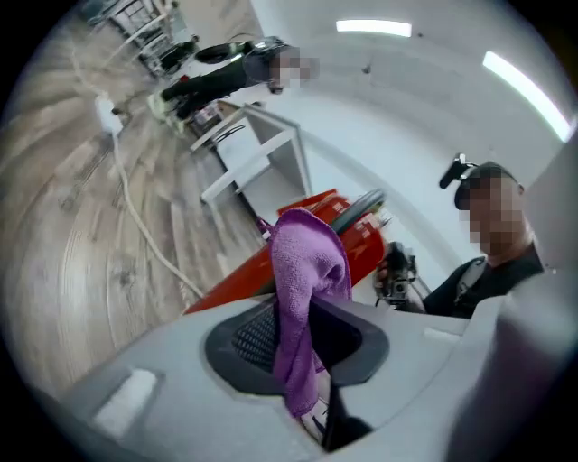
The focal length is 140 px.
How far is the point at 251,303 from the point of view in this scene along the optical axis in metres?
0.087

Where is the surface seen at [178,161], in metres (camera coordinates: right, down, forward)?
(-0.761, -0.456, 0.717)

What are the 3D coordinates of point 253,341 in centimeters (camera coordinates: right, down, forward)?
(-2.3, 7.0, 6.8)

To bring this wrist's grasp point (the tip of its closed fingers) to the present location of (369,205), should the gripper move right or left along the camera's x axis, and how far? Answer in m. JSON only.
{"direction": "right", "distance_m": 0.074}

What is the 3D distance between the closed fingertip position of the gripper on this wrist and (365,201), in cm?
10.7

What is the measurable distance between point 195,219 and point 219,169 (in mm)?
1796

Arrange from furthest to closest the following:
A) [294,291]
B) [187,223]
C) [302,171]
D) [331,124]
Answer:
[331,124]
[302,171]
[187,223]
[294,291]

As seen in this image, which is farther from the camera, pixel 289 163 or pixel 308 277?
pixel 289 163

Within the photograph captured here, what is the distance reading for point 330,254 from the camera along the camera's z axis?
103 mm

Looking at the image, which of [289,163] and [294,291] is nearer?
[294,291]

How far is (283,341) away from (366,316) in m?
0.068

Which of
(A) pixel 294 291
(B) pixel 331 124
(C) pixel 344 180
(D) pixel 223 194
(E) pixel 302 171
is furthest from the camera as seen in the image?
(B) pixel 331 124

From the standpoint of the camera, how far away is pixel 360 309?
0.072 m

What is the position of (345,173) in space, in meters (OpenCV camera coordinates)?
(0.704, -0.703, 1.626)

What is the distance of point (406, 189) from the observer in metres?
1.206

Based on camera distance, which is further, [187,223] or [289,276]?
[187,223]

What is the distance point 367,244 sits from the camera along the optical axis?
0.494 ft

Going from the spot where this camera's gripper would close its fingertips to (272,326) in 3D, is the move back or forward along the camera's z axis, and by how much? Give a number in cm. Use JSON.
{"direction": "back", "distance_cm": 2.1}

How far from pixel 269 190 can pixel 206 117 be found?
1.959 meters

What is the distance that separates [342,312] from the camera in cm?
7.3

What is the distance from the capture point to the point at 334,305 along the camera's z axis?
0.082 metres

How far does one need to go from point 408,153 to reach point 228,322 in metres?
2.274

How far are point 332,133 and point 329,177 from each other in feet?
2.587

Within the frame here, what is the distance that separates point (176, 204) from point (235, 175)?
38.4 centimetres

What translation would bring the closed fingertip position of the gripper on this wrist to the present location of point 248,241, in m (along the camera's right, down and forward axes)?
(-0.337, 0.051, 0.933)

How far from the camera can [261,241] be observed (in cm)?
139.1

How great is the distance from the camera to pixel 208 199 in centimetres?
75.7
